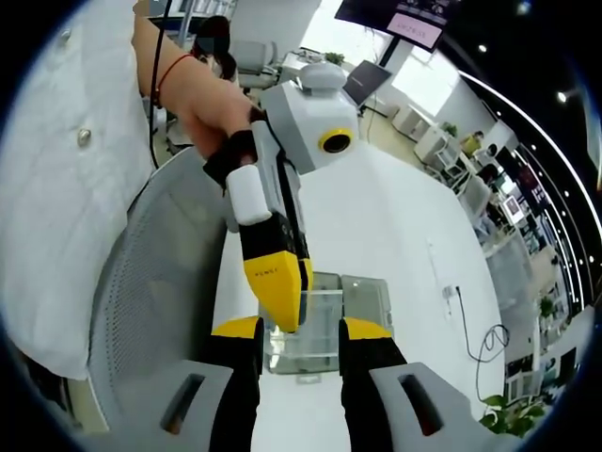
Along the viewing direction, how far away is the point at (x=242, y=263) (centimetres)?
The camera is 33.0 centimetres from the point at (x=242, y=263).
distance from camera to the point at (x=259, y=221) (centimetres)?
Estimated at 11.0 centimetres.
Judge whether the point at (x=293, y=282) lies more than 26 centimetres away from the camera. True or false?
False
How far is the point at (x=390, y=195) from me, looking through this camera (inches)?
The depth is 24.6 inches.
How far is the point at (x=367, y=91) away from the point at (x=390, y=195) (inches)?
Close to 18.7 inches.
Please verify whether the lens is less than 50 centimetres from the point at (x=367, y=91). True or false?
False
